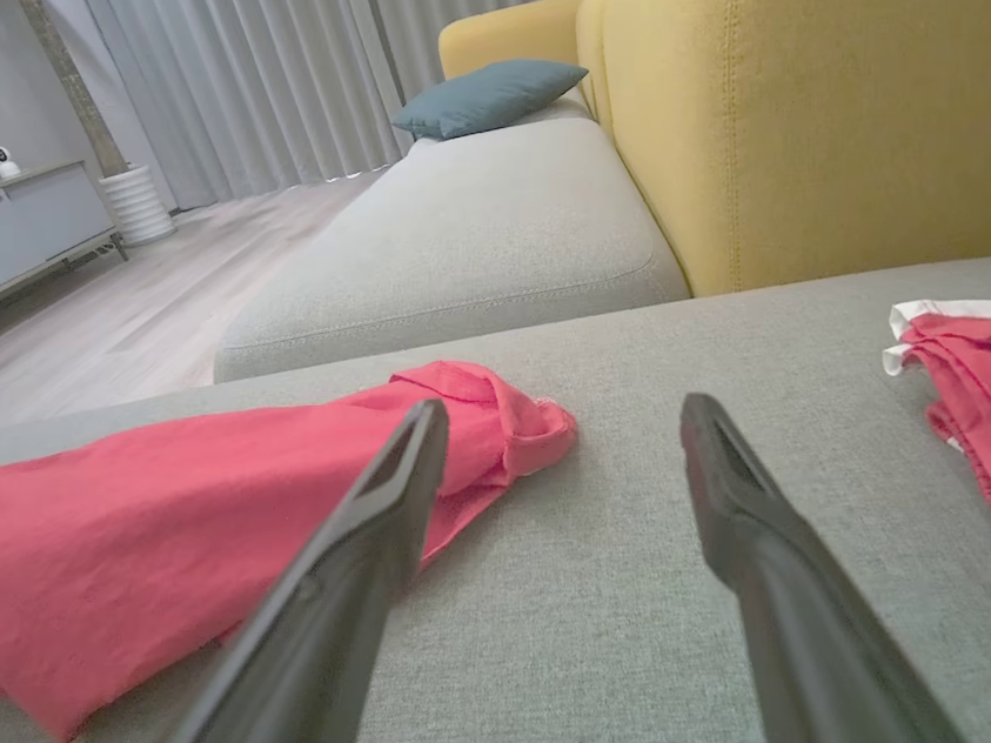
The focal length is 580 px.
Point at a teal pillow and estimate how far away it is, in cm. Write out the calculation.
Location: (479, 102)
Opposite edges: (405, 129), (574, 66)
Apparent size = √((574 - 405)² + (129 - 66)²) = 180 px
True size ≈ 53.6 cm
Depth = focal length · true size / apparent size = 580 · 53.6 / 180 = 172.7 cm
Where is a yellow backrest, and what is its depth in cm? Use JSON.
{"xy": [823, 35], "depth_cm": 44.2}
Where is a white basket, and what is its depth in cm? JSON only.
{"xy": [145, 220], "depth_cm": 300.9}
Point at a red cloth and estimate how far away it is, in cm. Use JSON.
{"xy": [92, 555], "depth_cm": 21.5}
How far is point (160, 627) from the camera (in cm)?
20.7
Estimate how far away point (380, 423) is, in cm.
28.2
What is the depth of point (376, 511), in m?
0.081
